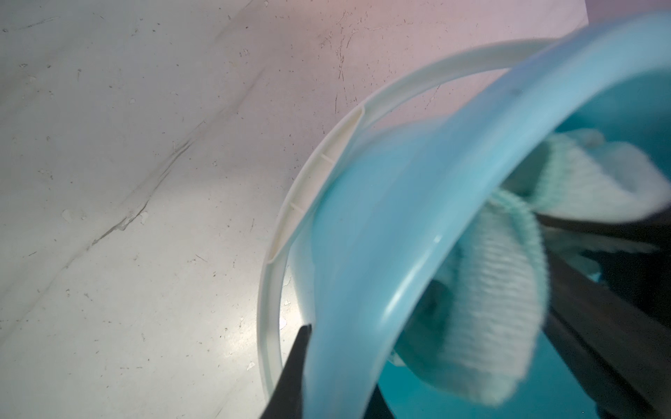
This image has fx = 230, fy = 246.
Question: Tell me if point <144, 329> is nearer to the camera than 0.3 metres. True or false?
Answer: true

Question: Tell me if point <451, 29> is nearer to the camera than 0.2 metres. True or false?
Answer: false

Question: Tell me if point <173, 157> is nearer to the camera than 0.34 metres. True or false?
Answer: true

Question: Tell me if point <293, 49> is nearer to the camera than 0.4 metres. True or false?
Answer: true

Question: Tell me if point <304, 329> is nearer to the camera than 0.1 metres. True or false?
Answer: true

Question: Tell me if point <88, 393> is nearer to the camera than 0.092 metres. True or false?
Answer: false

